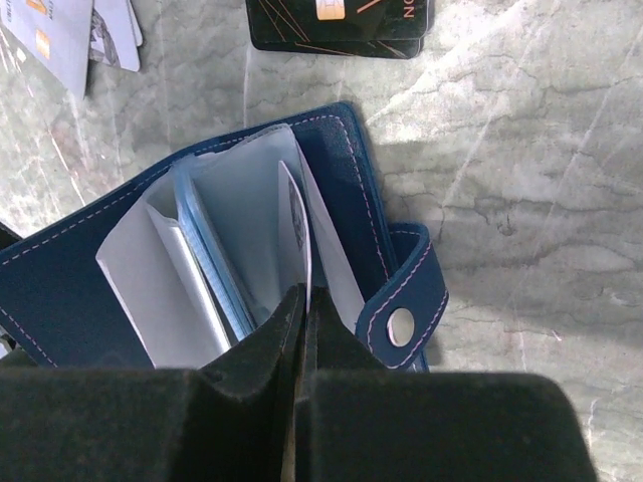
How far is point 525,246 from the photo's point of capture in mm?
119

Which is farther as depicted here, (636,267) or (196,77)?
(196,77)

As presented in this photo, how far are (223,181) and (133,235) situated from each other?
38mm

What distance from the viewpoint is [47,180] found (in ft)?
0.879

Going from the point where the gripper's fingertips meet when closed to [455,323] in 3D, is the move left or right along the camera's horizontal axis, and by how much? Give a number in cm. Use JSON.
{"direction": "right", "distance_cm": 4.9}

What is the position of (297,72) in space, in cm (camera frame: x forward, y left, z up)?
(13.0, 0.7, 5.0)

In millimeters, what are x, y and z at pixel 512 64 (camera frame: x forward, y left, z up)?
(98, -44, 40)

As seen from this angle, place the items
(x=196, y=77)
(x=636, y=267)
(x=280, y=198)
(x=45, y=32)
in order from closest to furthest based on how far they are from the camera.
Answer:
(x=636, y=267), (x=280, y=198), (x=196, y=77), (x=45, y=32)

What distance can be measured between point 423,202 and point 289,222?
41 mm

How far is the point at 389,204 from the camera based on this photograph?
13.7 centimetres

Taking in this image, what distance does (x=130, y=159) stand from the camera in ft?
0.670

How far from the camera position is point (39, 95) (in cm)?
22.1

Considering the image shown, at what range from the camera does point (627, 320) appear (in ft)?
0.373

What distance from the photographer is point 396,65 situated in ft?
0.371

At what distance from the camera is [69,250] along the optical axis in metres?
0.144

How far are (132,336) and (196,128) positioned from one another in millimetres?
82

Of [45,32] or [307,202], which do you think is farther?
[45,32]

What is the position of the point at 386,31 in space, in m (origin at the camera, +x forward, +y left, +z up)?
(0.108, -0.016, 0.052)

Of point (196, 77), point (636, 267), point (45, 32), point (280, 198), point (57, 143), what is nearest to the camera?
point (636, 267)

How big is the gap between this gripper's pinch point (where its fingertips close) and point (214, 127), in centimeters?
7.2

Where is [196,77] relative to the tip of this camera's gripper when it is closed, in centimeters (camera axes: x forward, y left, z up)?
(0.5, 4.1, 7.6)

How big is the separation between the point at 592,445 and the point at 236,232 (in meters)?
0.135

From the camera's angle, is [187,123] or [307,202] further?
[187,123]

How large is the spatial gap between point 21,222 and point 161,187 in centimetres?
25.6

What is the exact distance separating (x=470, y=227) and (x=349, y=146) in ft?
0.140

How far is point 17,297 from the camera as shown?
139 mm

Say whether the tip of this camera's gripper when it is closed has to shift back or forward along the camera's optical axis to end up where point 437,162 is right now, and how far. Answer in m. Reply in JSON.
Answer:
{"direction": "back", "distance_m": 0.029}
